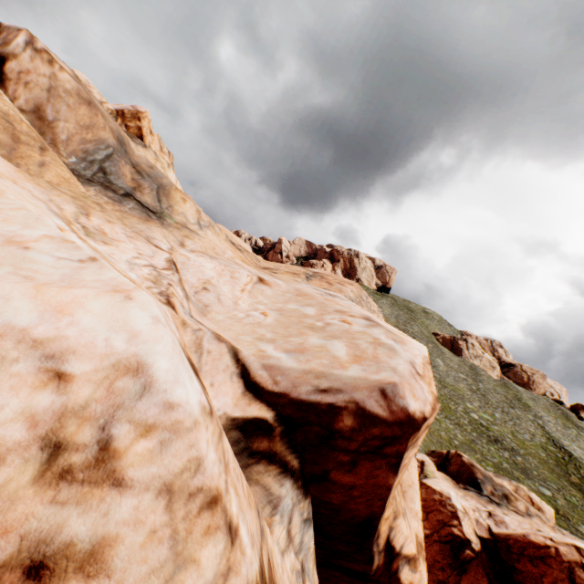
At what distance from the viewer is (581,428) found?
53.7 meters

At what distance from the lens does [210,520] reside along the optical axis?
2943 mm

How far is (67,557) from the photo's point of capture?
7.32 feet

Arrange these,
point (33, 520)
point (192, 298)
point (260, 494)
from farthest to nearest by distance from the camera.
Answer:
1. point (192, 298)
2. point (260, 494)
3. point (33, 520)

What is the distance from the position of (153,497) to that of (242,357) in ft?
11.7

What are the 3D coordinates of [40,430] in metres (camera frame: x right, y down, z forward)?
(-2.04, 1.12, 2.37)

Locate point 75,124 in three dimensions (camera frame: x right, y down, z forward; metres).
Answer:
(-7.48, -5.78, 10.08)

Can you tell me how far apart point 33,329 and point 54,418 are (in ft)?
2.58

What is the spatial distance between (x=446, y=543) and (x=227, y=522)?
21.6 m

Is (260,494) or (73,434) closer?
(73,434)

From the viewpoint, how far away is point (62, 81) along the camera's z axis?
9.66 meters

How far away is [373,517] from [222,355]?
489 cm

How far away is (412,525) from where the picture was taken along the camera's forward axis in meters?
8.95

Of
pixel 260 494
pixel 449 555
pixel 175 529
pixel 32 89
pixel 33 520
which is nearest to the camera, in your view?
pixel 33 520

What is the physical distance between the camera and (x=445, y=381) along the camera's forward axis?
5381 cm

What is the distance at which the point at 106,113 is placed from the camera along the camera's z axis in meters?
11.4

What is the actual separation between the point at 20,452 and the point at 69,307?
47.8 inches

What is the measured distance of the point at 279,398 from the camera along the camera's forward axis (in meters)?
5.99

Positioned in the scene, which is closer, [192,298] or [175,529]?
[175,529]

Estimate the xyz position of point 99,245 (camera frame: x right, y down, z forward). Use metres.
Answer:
(-4.20, -1.00, 6.36)

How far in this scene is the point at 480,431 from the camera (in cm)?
4134

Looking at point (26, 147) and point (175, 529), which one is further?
point (26, 147)

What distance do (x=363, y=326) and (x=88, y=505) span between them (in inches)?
287
